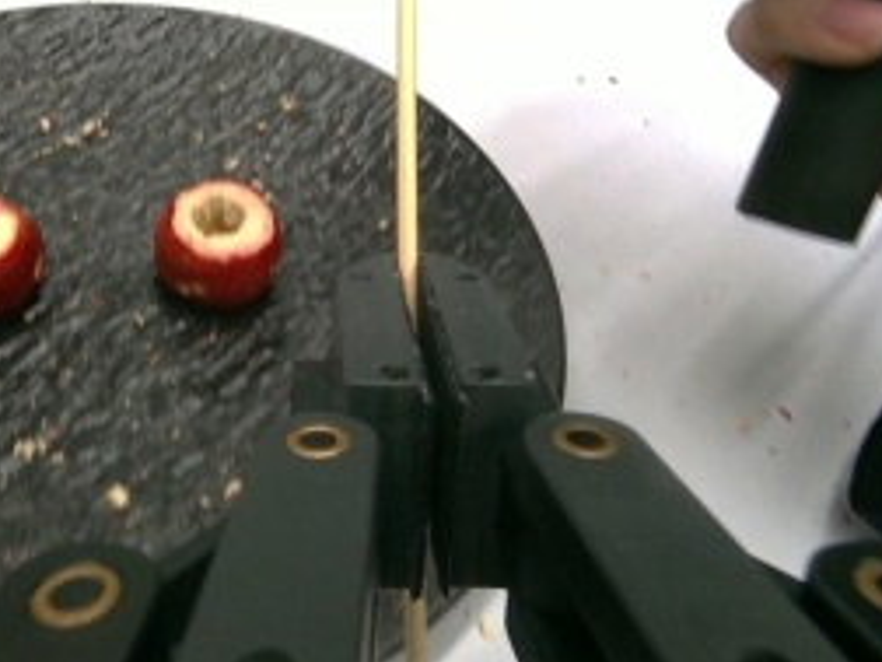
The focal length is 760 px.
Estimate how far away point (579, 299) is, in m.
0.224
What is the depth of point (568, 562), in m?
0.061
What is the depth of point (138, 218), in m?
0.204
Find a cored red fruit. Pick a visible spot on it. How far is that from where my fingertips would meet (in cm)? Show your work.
Where the fingertips would meet: at (394, 327), depth ≈ 11.4 cm
Cored red fruit: at (218, 232), depth ≈ 18.9 cm
Ahead = object depth - fingertip depth = 18.9 - 11.4 = 7.5 cm
Right of the fingertips ≈ -3.7 cm
Down from the fingertips ≈ -1.9 cm
Distance = sqrt(ahead^2 + right^2 + down^2) = sqrt(7.5^2 + (-3.7)^2 + (-1.9)^2) = 8.6 cm
